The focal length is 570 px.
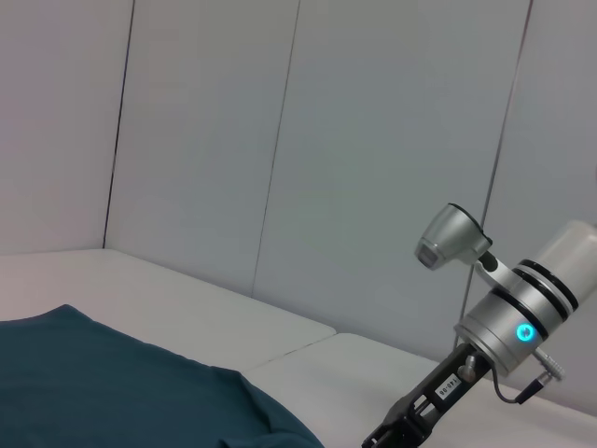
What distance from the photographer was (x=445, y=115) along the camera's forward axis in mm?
873

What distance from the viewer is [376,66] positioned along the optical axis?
92.9 cm

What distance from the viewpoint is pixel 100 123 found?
3.839ft

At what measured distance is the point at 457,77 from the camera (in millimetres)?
862

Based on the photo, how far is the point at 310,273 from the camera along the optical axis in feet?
3.302

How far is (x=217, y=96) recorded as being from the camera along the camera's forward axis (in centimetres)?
109.6

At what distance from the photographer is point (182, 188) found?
114.7cm

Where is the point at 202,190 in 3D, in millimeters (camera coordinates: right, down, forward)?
(-176, -72, 1122)

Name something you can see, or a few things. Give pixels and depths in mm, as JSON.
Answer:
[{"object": "pale panelled wall", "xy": [284, 142], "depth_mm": 1025}, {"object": "shirt", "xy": [113, 393], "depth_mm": 591}]

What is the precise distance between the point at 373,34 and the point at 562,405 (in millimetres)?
628

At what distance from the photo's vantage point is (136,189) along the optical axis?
1.205 metres

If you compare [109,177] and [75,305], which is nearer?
[75,305]

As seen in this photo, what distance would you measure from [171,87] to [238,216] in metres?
0.303

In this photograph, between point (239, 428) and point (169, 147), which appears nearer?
point (239, 428)

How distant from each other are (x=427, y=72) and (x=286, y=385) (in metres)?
0.522

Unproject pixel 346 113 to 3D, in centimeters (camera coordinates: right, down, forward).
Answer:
(9.2, -19.3, 96.0)

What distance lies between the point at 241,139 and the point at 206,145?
3.23 inches

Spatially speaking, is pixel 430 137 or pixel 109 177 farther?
pixel 109 177
